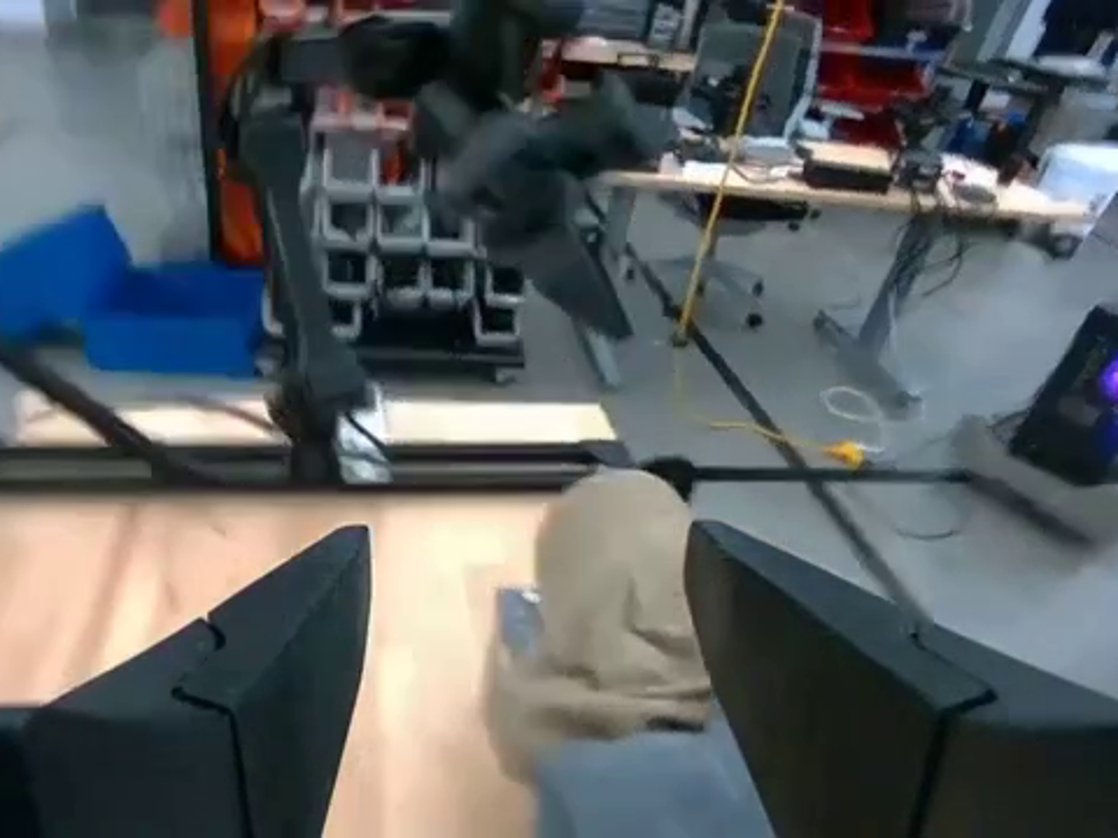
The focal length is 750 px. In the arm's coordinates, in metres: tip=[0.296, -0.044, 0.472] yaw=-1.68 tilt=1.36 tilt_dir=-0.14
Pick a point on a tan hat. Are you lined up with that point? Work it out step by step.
Tan hat: at (613, 592)
Going straight down, the gripper lands: below the image
Error right in the image: about 0.120 m
Error up in the image: about 0.254 m
Image right, in the arm's axes = (cos(yaw), sin(yaw)) = (cos(-1.68), sin(-1.68)) = (-0.109, -0.994)
Image up, in the arm's axes = (-sin(yaw), cos(yaw)) = (0.994, -0.109)
Move = error right * image right + error up * image up = 0.120 * (-0.109, -0.994) + 0.254 * (0.994, -0.109) = (0.239, -0.147) m
Goal = tip + move = (0.296, -0.044) + (0.239, -0.147) = (0.535, -0.191) m
Distance to move = sqrt(0.239^2 + (-0.147)^2) = 0.281 m
Lined up (within 0.02 m)? 0.281 >= 0.02, so no
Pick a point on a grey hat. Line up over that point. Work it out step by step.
Grey hat: at (683, 792)
Going straight down, the gripper lands: below the image
Error right in the image: about 0.125 m
Error up in the image: about 0.115 m
Image right, in the arm's axes = (cos(yaw), sin(yaw)) = (cos(-1.68), sin(-1.68)) = (-0.109, -0.994)
Image up, in the arm's axes = (-sin(yaw), cos(yaw)) = (0.994, -0.109)
Move = error right * image right + error up * image up = 0.125 * (-0.109, -0.994) + 0.115 * (0.994, -0.109) = (0.101, -0.137) m
Goal = tip + move = (0.296, -0.044) + (0.101, -0.137) = (0.397, -0.181) m
Distance to move = sqrt(0.101^2 + (-0.137)^2) = 0.170 m
Already lined up (within 0.02 m)? 0.170 >= 0.02, so no
